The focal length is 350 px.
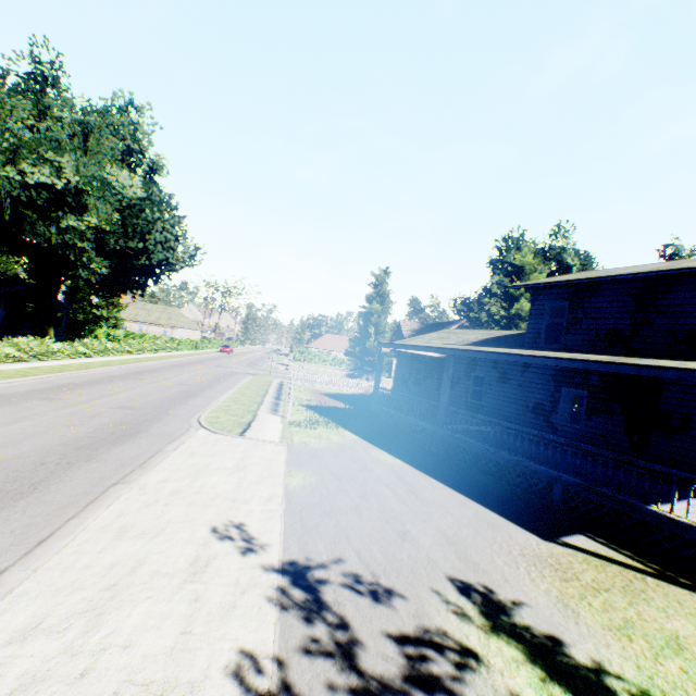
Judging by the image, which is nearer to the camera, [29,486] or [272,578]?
[272,578]

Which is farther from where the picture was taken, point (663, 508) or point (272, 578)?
point (663, 508)

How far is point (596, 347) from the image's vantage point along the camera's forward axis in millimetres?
14305

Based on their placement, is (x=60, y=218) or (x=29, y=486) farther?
(x=60, y=218)

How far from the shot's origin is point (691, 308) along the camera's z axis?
470 inches

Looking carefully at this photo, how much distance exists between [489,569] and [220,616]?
479 centimetres

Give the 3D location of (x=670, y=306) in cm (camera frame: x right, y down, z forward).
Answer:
(1151, -149, 1242)

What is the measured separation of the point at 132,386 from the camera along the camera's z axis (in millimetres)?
18844

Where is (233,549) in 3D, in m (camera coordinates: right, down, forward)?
(-1.92, 3.38, 5.83)

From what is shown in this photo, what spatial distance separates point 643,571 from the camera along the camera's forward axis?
726 cm

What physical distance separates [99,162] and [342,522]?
33210 mm

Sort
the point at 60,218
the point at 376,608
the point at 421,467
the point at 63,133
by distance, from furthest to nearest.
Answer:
the point at 63,133
the point at 60,218
the point at 421,467
the point at 376,608

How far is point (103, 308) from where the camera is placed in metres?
50.8

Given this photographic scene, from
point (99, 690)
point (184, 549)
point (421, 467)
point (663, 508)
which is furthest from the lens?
point (421, 467)

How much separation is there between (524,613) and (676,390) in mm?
11107

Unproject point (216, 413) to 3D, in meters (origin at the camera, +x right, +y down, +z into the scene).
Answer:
(-5.69, 2.86, 15.10)

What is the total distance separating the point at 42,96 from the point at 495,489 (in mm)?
43030

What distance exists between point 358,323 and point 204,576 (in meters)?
43.7

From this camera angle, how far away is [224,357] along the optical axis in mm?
53406

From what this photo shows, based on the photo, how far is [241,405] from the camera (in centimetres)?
1783

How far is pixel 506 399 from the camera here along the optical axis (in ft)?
57.5

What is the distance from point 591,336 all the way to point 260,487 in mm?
14235

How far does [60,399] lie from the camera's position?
13883 mm
